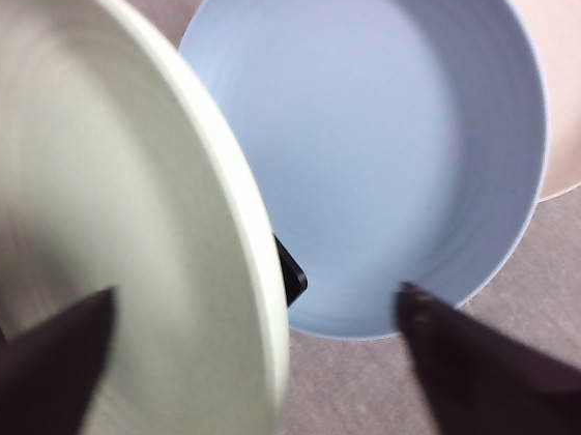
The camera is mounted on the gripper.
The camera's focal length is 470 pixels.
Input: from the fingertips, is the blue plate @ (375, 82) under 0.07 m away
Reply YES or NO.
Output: NO
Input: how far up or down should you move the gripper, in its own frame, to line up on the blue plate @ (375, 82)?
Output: up by 0.047 m
